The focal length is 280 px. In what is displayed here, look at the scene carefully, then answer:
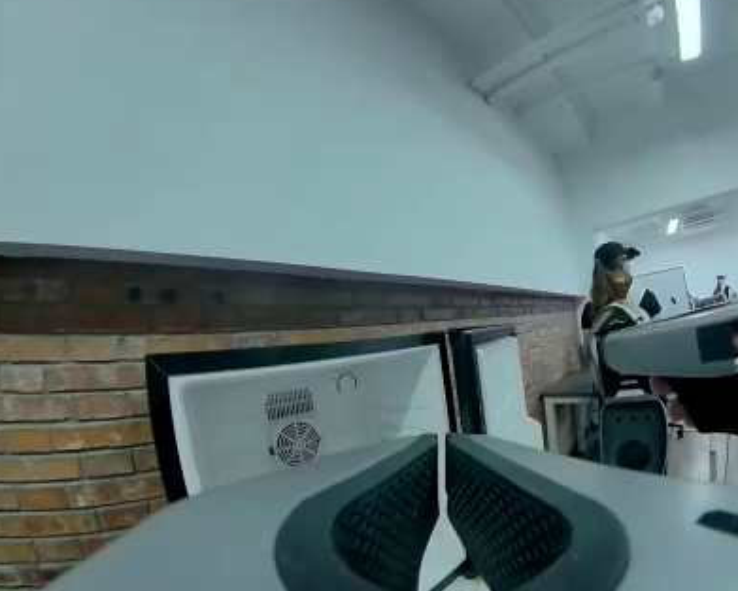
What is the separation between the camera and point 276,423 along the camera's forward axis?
477 millimetres

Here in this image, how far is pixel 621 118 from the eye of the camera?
1880 millimetres

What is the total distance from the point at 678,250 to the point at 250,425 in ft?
16.631

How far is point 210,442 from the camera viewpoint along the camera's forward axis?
1.351 ft

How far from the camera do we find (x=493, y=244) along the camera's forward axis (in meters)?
1.224

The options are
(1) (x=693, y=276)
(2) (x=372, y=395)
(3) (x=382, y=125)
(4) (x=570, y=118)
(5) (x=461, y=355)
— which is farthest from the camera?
(1) (x=693, y=276)

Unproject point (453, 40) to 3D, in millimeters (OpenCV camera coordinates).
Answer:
(453, -1662, 1423)

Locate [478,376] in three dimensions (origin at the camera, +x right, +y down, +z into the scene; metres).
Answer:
(0.174, 0.134, 0.428)

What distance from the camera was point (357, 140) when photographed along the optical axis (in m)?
0.830

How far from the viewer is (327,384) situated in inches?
21.52

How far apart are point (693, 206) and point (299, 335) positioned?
3387mm

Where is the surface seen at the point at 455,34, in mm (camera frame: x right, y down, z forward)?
(454, -1674, 1382)

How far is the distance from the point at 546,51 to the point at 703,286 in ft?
13.067

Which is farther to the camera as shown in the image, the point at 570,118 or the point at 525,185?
the point at 570,118

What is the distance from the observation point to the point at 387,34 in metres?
1.047

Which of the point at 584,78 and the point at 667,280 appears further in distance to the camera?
the point at 667,280

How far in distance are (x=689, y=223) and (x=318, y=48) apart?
491.1 cm

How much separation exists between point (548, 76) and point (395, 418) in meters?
2.538

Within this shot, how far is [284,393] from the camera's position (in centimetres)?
49.8

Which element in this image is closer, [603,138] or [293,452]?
[293,452]

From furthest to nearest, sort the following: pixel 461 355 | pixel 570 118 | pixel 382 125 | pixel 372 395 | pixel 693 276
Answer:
pixel 693 276, pixel 570 118, pixel 382 125, pixel 372 395, pixel 461 355

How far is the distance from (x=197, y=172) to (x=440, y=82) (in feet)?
4.267

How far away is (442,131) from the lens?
1150mm
